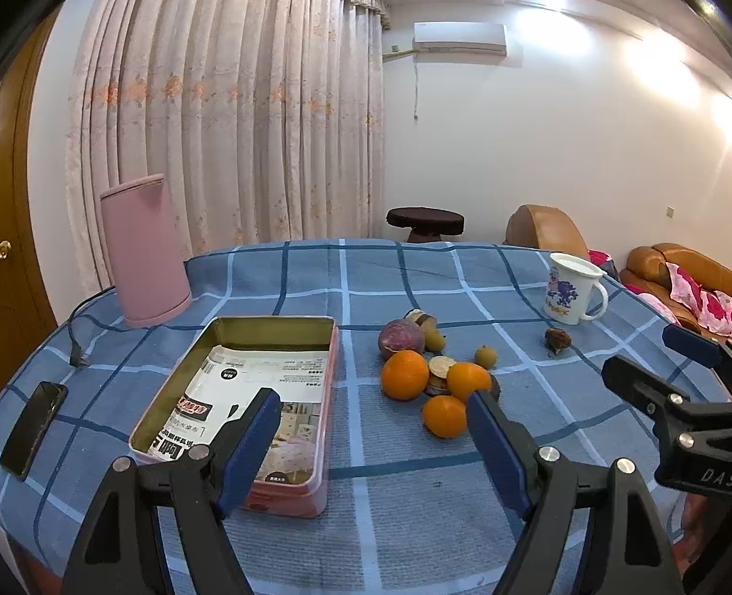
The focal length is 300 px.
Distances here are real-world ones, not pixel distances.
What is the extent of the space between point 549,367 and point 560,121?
265.8 cm

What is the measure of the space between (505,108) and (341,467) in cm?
280.1

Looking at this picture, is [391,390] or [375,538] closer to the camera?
[375,538]

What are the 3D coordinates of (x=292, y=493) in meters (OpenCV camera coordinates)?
(-0.044, 0.114, 0.142)

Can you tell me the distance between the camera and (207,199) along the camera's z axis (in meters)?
1.132

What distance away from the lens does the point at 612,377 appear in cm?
10.4

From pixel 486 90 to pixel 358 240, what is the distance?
97.17 inches

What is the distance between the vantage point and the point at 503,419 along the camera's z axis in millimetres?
86

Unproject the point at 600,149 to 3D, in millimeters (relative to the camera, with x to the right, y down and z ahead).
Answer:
(2058, -1357, 1746)

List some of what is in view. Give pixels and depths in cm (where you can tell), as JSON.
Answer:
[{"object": "power cable", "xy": [79, 358]}, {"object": "white printed mug", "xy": [573, 291], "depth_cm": 37.6}, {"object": "pink tin", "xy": [273, 322], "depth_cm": 31.4}, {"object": "black phone", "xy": [33, 430]}, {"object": "pink cylinder", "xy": [146, 252], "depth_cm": 35.0}, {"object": "round purple fruit", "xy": [401, 340], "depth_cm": 29.6}]

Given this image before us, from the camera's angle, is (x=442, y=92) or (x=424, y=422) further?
(x=442, y=92)

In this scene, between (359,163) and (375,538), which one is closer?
(375,538)

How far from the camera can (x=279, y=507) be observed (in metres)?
0.150

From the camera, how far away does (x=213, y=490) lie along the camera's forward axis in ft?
0.194

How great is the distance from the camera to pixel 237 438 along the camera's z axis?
0.259ft

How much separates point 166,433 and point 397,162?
2.761 m

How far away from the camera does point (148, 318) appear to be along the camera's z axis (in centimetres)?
37.5

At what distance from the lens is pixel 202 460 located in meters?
0.066
